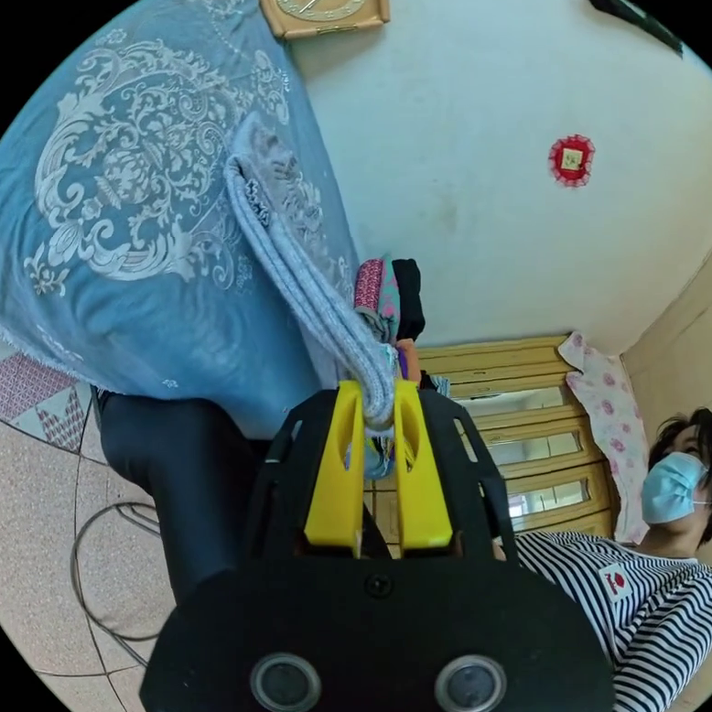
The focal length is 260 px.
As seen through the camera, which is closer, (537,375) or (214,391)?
(214,391)

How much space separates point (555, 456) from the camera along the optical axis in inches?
59.63

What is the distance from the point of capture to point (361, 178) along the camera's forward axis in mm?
1078

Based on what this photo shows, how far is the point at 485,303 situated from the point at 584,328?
120.5 cm

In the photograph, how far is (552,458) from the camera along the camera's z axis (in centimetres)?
151.2

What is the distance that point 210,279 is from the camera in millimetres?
312

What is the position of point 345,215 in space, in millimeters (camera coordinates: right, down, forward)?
(-62, -712, 1214)

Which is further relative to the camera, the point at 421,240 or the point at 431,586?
the point at 421,240

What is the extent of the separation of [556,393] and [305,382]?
7.222ft

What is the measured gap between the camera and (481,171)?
98.8 cm

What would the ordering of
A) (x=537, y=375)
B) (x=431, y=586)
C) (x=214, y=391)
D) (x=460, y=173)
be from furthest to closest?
(x=537, y=375) > (x=460, y=173) > (x=214, y=391) > (x=431, y=586)

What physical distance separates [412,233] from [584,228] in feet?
3.622

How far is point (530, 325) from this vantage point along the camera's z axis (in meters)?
1.946

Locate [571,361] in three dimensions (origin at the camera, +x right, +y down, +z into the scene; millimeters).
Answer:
(1875, -11, 1759)

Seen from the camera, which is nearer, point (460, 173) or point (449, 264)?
point (460, 173)

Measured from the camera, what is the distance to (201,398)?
36.4 centimetres

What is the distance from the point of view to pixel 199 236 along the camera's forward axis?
0.297 metres

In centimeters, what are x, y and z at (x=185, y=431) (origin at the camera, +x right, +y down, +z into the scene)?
(-24.9, 10.0, 31.6)

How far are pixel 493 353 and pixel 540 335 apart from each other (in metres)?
0.557

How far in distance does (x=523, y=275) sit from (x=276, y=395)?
178.9 cm

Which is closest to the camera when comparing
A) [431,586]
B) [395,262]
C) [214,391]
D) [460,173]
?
[431,586]

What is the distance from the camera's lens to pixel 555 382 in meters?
1.763

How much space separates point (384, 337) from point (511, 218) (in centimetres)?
100.0
